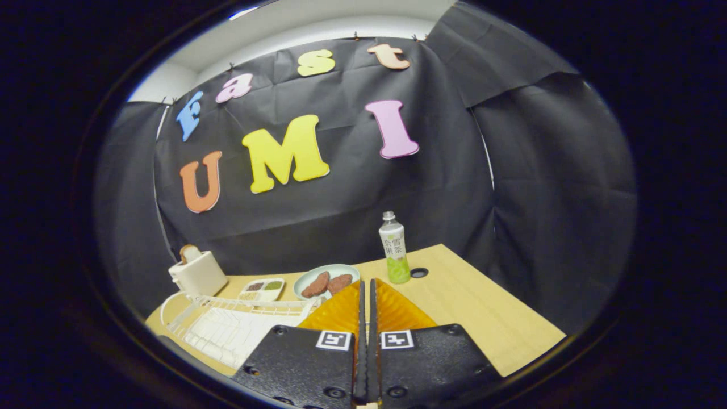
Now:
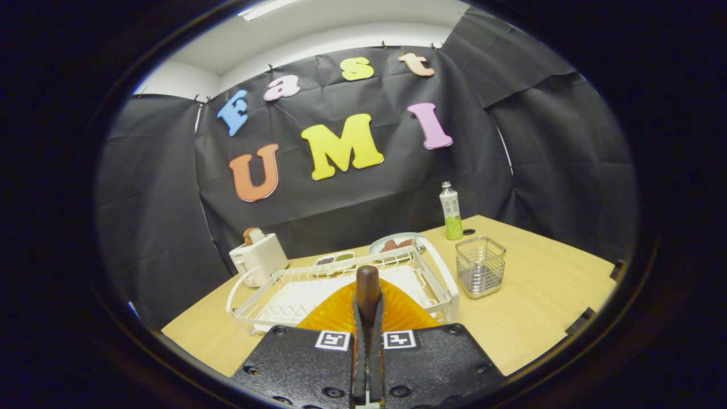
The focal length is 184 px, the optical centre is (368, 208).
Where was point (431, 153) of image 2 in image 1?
[389, 163]
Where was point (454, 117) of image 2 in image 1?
[426, 118]
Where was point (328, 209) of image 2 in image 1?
[265, 227]
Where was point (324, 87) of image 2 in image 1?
[276, 85]
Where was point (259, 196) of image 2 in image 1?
[204, 208]
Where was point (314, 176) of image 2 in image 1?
[253, 189]
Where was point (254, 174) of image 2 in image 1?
[199, 184]
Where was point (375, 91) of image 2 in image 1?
[332, 87]
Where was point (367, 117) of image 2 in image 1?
[314, 119]
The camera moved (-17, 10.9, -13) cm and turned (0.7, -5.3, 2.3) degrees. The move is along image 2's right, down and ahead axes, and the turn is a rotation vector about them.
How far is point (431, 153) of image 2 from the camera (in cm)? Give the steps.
Same point in image 1: (389, 163)
Lens distortion: too large to triangulate
Depth ~ 82.5 cm
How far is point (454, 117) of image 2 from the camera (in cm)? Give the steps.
Same point in image 1: (426, 118)
Lens distortion: too large to triangulate
Depth ~ 79.5 cm
